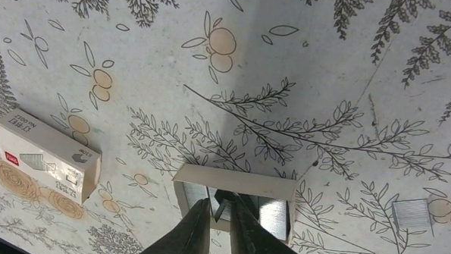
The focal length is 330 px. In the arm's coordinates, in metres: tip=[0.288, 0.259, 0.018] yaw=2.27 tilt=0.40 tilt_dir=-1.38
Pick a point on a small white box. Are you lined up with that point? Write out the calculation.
Small white box: at (49, 156)
Spot straight below the gripper: (221, 200)
Offset right in the picture ≈ -0.093 m
Offset up in the picture ≈ 0.005 m
Picture right, in the arm's axes = (cos(yaw), sin(yaw)) = (cos(2.27), sin(2.27)) = (-0.644, 0.765)
Picture up, in the arm's axes = (-sin(yaw), cos(yaw)) = (-0.765, -0.644)
Move = offset right × picture right + offset up × picture up = -0.093 × (-0.644, 0.765) + 0.005 × (-0.765, -0.644) = (0.056, -0.074) m
Goal = tip + move = (0.288, 0.259) + (0.056, -0.074) = (0.344, 0.185) m
Distance to move = √(0.056² + (-0.074)²) = 0.093 m
Lined up (within 0.02 m)? 0.093 ≥ 0.02, so no
